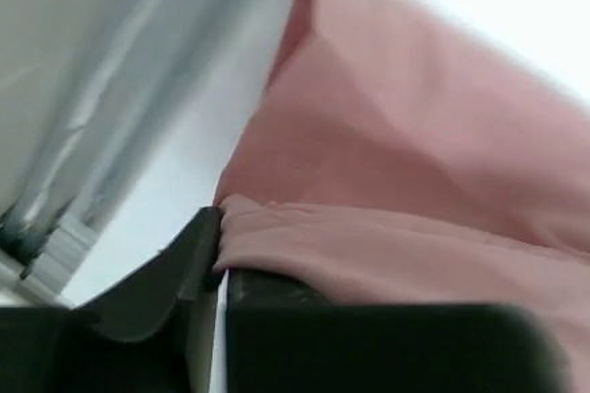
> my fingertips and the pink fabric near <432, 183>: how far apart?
roughly 8.8 cm
